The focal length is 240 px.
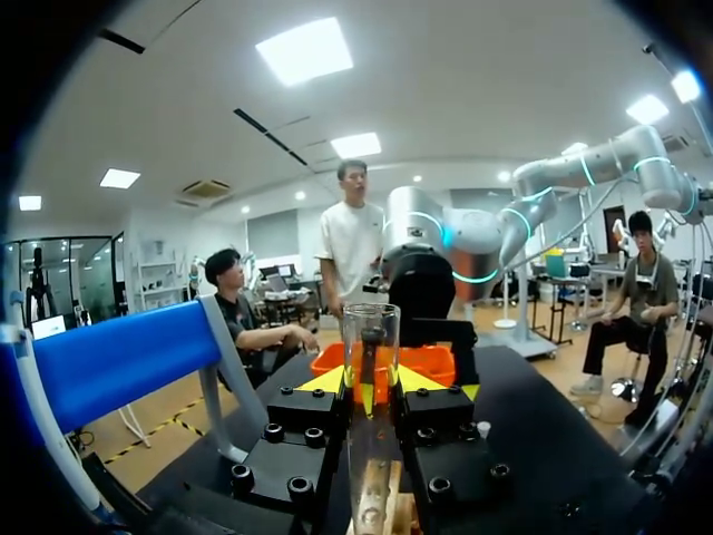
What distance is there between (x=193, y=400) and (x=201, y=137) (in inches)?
105.94

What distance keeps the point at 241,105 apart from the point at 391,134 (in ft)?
6.076

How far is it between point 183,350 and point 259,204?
5160 mm

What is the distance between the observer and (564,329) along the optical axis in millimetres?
2225

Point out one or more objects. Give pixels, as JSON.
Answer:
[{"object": "test tube", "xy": [371, 334]}]

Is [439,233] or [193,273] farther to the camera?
[193,273]

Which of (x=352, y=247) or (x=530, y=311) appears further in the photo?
(x=530, y=311)

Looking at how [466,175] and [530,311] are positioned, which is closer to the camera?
[530,311]

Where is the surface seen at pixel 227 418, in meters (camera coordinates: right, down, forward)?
(-0.291, 0.290, 0.365)

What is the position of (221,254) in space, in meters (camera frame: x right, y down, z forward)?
(-0.788, -0.130, 1.094)

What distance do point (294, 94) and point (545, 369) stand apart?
130.19 inches

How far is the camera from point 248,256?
3286mm

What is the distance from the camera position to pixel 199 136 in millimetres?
1745

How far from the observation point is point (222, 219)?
481.6 cm

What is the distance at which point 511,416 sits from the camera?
31.2 cm

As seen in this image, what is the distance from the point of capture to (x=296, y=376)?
58.1 centimetres

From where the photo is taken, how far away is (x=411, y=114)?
2.137 m

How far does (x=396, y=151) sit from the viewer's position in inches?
122.81
